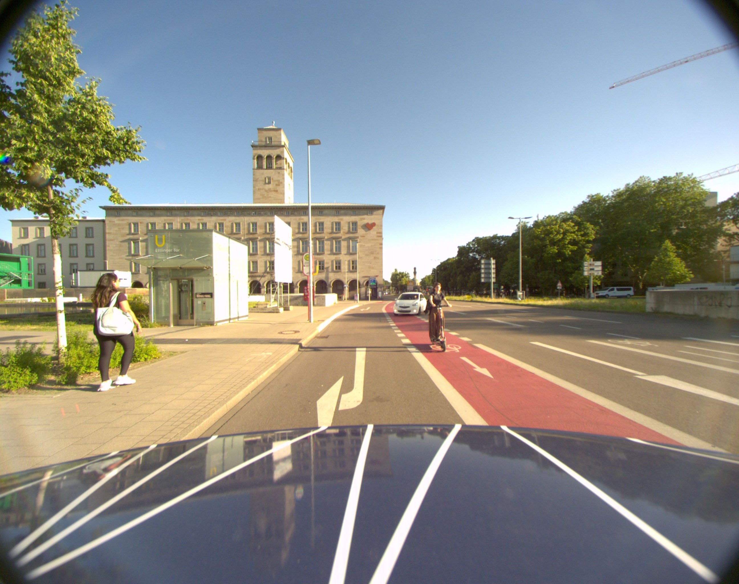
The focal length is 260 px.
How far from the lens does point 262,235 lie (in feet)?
182

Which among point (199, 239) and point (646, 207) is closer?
point (199, 239)

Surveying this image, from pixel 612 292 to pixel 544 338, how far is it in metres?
50.5

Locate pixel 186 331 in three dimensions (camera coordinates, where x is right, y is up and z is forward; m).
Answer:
(-7.81, -1.53, 10.96)

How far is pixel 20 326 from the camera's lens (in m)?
11.3

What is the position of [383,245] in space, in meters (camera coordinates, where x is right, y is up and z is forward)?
(2.80, 10.57, 56.25)

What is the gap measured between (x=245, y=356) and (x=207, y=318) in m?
6.23

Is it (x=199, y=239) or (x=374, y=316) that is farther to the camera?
(x=374, y=316)

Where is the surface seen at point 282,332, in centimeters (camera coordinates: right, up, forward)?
(-345, -147, 1010)

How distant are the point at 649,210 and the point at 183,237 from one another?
79.5m

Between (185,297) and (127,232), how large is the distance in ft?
202

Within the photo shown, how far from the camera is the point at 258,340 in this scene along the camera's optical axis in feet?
28.5

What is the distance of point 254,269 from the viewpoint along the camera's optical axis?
185ft

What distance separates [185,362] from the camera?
6.14m

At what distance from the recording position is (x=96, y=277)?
44211 millimetres

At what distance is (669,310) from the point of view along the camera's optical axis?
456 inches

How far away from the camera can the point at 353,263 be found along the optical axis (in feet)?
204

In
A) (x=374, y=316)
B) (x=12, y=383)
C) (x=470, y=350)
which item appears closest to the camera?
(x=12, y=383)

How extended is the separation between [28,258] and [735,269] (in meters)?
123

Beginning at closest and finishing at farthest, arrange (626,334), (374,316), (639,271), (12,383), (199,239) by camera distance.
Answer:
(12,383) < (626,334) < (199,239) < (374,316) < (639,271)

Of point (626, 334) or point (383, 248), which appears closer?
point (626, 334)

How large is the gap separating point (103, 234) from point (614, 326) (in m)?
86.1

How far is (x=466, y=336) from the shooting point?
9194 millimetres
